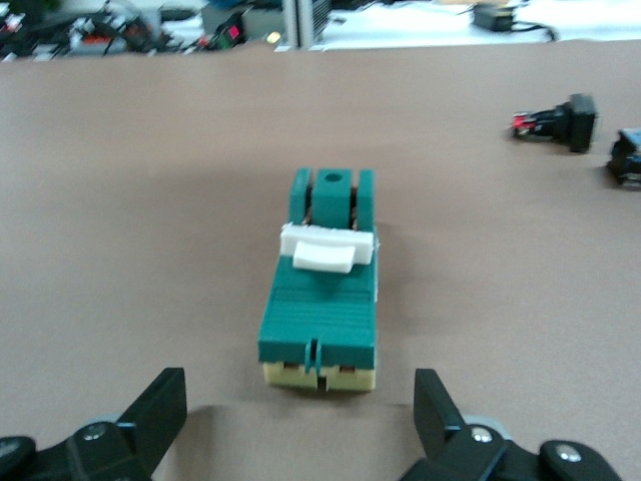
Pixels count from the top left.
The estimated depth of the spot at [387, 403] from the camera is 5.9 in.
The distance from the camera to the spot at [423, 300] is 7.5 in.
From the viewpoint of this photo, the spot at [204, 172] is 12.0 in away.
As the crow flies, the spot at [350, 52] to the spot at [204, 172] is 16.6 in.
